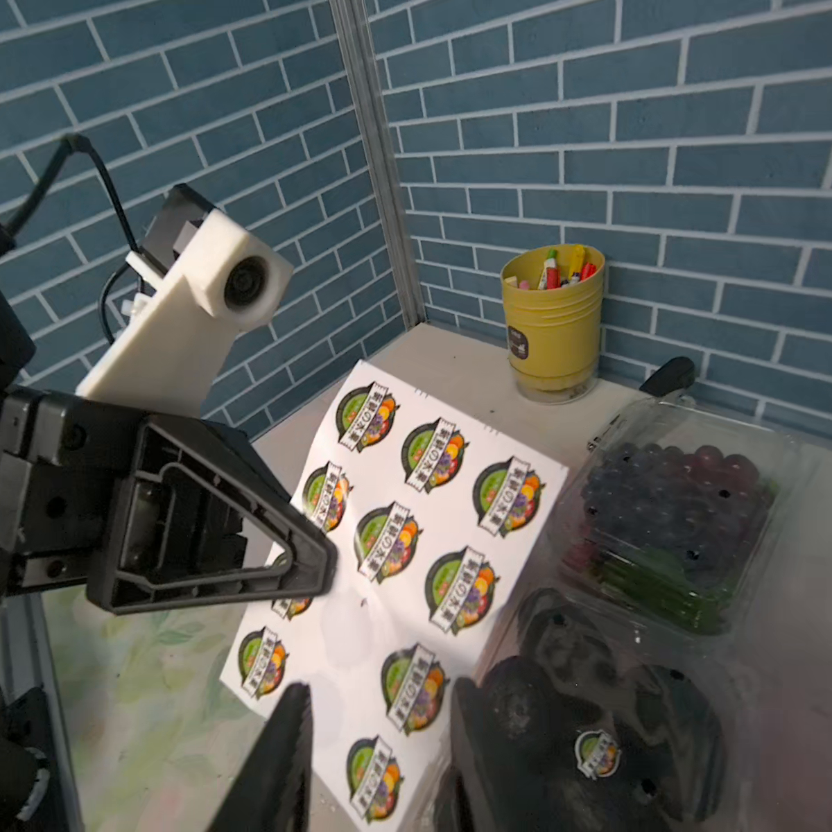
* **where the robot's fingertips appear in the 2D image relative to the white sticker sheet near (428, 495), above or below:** Below
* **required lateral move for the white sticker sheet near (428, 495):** Right
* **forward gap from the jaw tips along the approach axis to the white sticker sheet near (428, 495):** 72 millimetres
